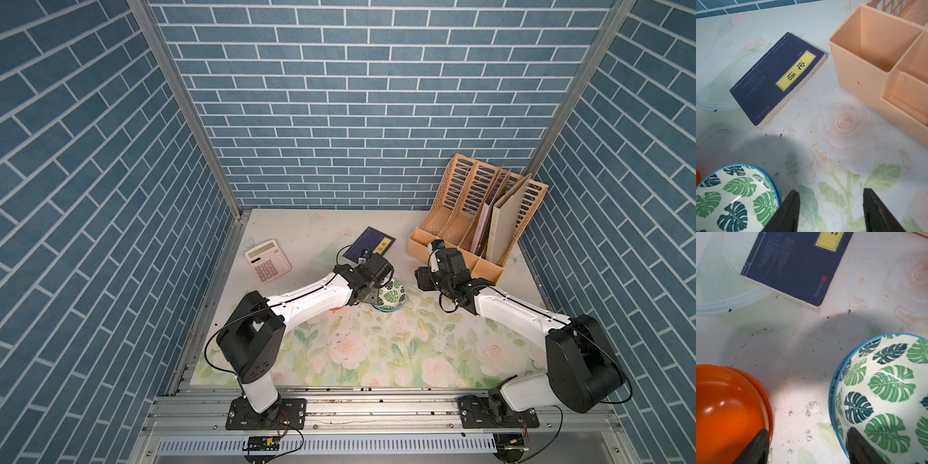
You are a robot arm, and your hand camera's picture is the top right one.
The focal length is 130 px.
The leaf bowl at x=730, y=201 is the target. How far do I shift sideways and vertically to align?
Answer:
left by 0.141 meters; down by 0.094 meters
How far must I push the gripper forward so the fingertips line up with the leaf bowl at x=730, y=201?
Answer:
0.056 meters
